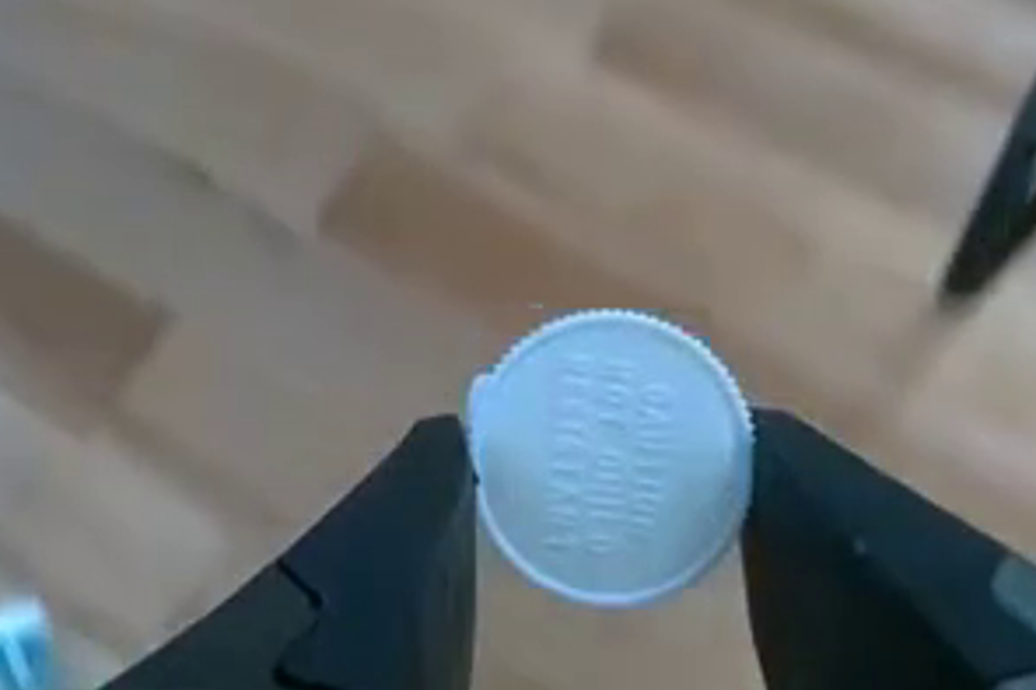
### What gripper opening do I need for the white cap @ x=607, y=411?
Approximately 0.024 meters

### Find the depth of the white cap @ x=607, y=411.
Approximately 0.099 meters

